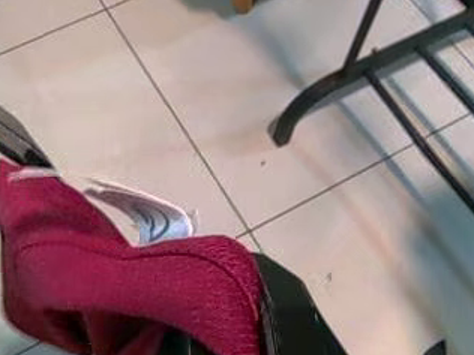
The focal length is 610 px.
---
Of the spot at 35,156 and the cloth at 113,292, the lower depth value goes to the cloth at 113,292.
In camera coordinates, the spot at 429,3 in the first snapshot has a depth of 120.8 centimetres.
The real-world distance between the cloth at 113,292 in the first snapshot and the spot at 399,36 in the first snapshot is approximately 116.6 centimetres.
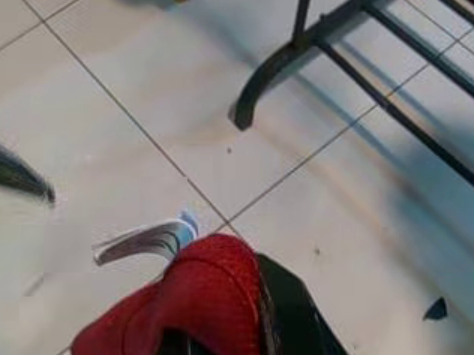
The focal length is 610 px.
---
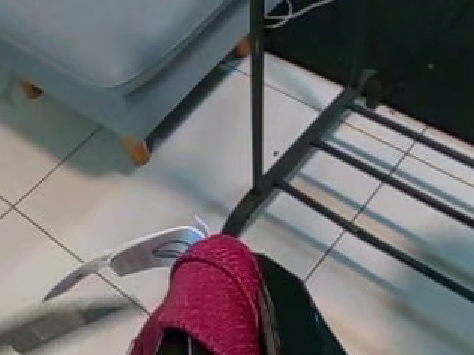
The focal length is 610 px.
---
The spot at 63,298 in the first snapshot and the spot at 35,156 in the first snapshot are 18.6 centimetres apart.
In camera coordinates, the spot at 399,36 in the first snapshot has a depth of 117.0 centimetres.
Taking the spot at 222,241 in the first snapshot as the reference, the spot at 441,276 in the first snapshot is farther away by 88.7 centimetres.
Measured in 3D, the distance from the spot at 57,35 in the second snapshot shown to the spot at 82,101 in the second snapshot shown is 15.5 centimetres.
